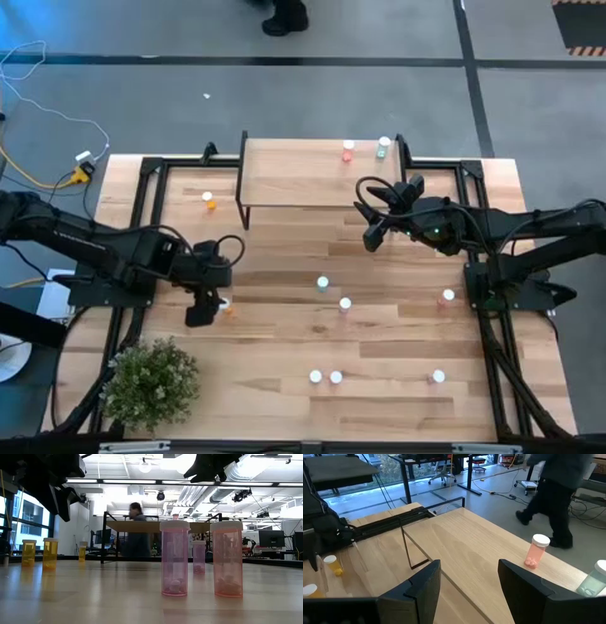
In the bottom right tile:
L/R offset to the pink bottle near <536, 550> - 12.4 cm right
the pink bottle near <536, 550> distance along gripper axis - 14.3 cm
